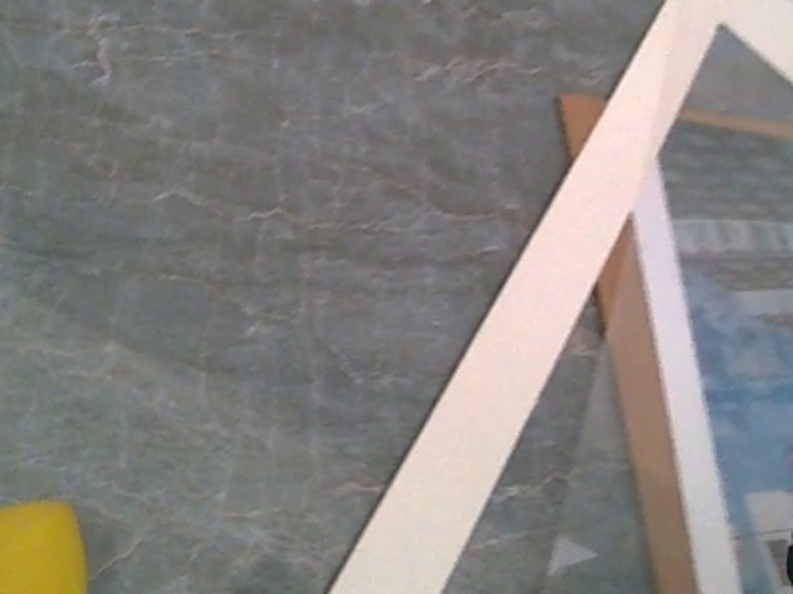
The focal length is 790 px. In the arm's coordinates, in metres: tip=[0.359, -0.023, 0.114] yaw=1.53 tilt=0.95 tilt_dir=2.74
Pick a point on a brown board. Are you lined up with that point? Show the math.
Brown board: at (645, 468)
Where the gripper would land if it went straight down: (238, 566)
Gap right in the image ≈ 0.118 m
Gap up in the image ≈ 0.028 m
Image right, in the arm's axes = (cos(yaw), sin(yaw)) = (cos(1.53), sin(1.53)) = (0.041, 0.999)
Image up, in the arm's axes = (-sin(yaw), cos(yaw)) = (-0.999, 0.041)
Move = gap right × image right + gap up × image up = 0.118 × (0.041, 0.999) + 0.028 × (-0.999, 0.041) = (-0.023, 0.119) m
New position = tip + move = (0.359, -0.023) + (-0.023, 0.119) = (0.336, 0.096) m
Length of the move = √((-0.023)² + 0.119²) = 0.121 m
Lined up (within 0.02 m)? 0.121 ≥ 0.02, so no
